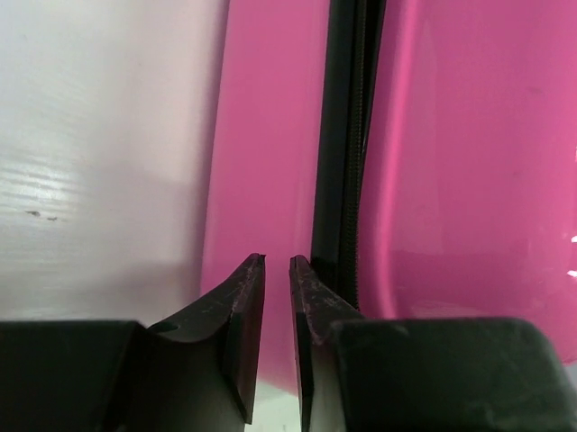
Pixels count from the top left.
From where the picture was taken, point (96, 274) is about seventeen centimetres away.
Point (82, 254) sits seventeen centimetres from the camera.
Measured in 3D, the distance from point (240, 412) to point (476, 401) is eight centimetres.
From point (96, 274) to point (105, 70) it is ten centimetres.
